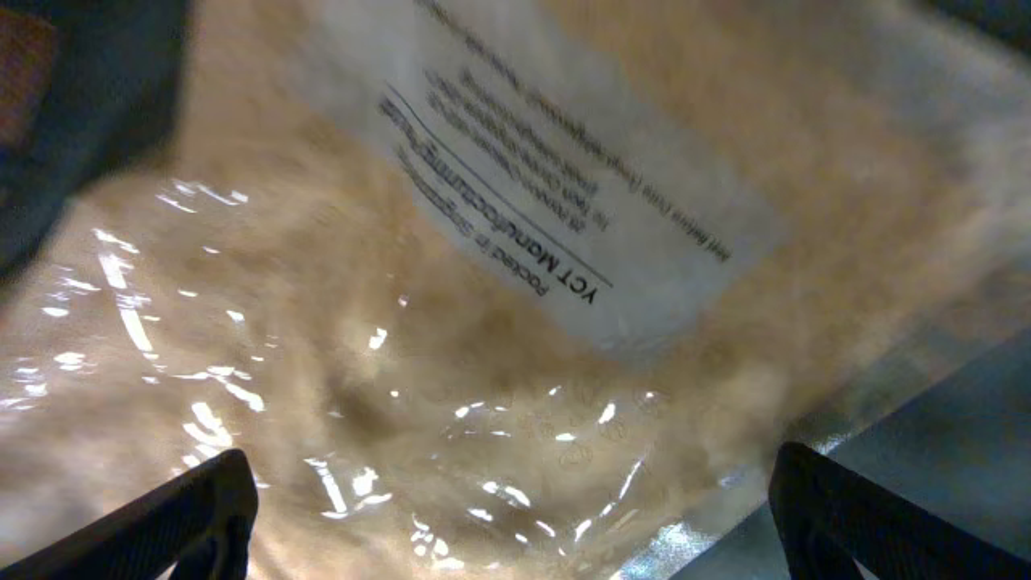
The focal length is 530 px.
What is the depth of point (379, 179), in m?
0.08
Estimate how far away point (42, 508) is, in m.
0.12
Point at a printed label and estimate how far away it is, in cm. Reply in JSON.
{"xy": [577, 192], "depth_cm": 7.6}
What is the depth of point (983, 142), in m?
0.07
